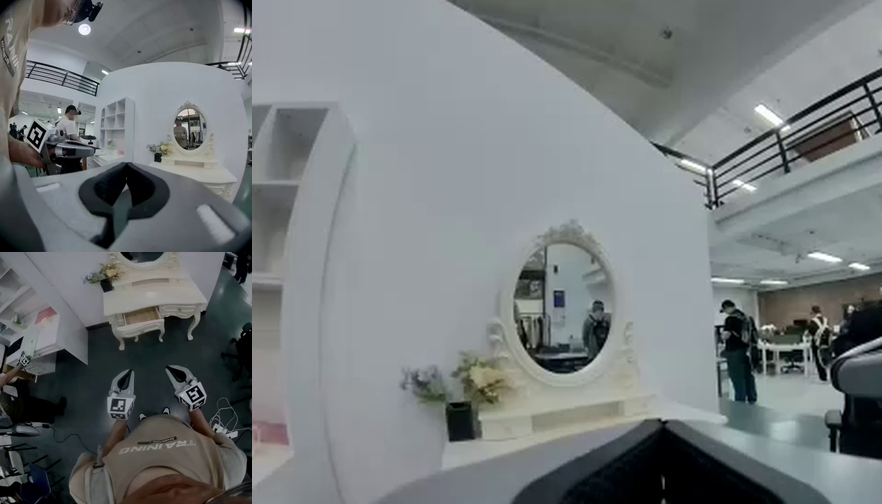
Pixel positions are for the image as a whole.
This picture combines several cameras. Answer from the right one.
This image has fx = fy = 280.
Let me check the distance from the surface at column 853, row 162 to the surface at column 653, row 414. Roughly is fine.
Answer:
Roughly 3.2m.
Depth to the surface at column 853, row 162, please. Roughly is fine.
Answer:
Depth: 1.8m.
Which one is more distant from the lens: the surface at column 795, row 155 or the surface at column 653, row 414?
Answer:
The surface at column 795, row 155 sits farther back.
The surface at column 866, row 223 and the surface at column 615, row 138: which is further from the camera?
Answer:
Looks like the surface at column 866, row 223.
